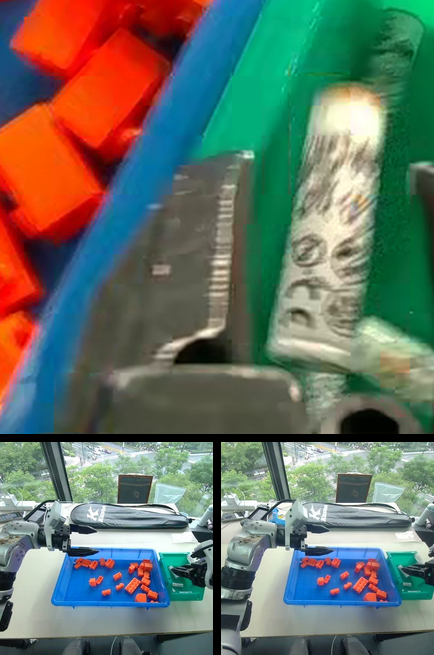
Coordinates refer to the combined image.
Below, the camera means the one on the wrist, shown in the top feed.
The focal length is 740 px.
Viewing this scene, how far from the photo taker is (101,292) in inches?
2.88

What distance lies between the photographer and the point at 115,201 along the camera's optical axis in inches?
5.85

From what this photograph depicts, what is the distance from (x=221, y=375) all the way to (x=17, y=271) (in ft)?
0.493

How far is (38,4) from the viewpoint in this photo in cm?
22.2

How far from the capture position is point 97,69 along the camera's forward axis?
21.1 centimetres

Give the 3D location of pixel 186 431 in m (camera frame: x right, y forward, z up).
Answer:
(-0.002, 0.055, -0.016)

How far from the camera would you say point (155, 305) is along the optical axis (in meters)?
0.071

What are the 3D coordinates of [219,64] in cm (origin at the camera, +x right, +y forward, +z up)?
(0.1, 15.3, 3.3)

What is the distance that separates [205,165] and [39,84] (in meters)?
0.150

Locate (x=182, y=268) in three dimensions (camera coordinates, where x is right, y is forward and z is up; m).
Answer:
(-0.003, 0.074, -0.005)

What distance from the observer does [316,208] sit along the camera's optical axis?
6.30 inches

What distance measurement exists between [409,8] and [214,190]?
15.7cm

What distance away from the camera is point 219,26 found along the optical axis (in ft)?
0.511

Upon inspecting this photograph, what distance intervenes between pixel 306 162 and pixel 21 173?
83 mm

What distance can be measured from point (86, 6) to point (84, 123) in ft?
0.129

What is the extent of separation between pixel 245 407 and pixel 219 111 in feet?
0.308

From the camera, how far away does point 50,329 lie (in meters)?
0.141

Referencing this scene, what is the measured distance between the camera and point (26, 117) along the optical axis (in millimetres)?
208
